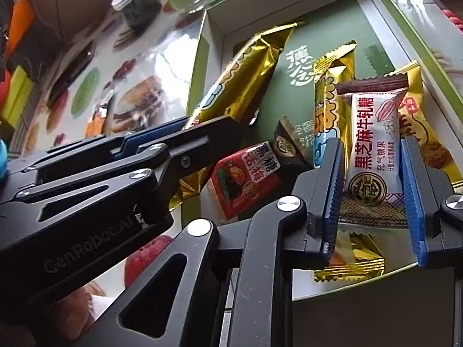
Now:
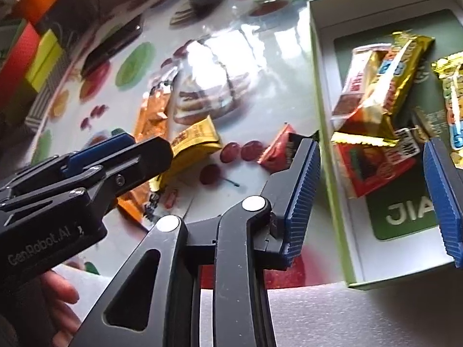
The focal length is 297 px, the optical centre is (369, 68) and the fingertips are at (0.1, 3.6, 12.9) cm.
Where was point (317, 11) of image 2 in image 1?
[215, 18]
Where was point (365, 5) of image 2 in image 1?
[265, 3]
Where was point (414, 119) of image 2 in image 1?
[279, 131]
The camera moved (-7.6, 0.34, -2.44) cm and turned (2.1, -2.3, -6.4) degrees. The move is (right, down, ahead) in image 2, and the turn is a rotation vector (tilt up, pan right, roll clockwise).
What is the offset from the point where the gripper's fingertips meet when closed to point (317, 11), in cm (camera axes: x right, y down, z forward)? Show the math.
Match in image 1: (215, 18)
Lens distortion: too large to triangulate
Depth by eye ≈ 28.3 cm
Right of the camera ≈ -5.1 cm
Down from the camera ≈ -5.5 cm
From the fingertips = (right, down, depth) - fingertips = (-5.1, -5.5, 28.3) - (0.1, 3.6, 12.9) = (-5.2, -9.1, 15.4) cm
Between the fingers? no
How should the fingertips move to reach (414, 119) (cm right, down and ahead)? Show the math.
Match in image 1: (279, 131)
Lens distortion: small
With the camera's turn undone = (279, 131) rotated by (-2.1, 2.3, 6.4) degrees = (284, 132)
Parallax in x = 284 - 414 = -130 px
Pixels from centre = 284 - 369 = -85 px
Depth = (focal length * move right - pixels from centre * move ahead) / parallax = (297 * (-7.6) - (-85) * (-2.44)) / (-130) = (-2257.2 - 207.4) / (-130) = -2464.6 / (-130) = 19.0 cm
Right of the camera = (x - centre x) * depth / focal length = (414 - 369) * 19.0 / 297 = 2.9 cm
Down from the camera = (y - centre y) * depth / focal length = (119 - 68) * 19.0 / 297 = 3.3 cm
From the fingertips = (right, down, depth) - fingertips = (2.9, 3.3, 19.0) - (0.1, 3.6, 12.9) = (2.8, -0.3, 6.1) cm
Between the fingers? no
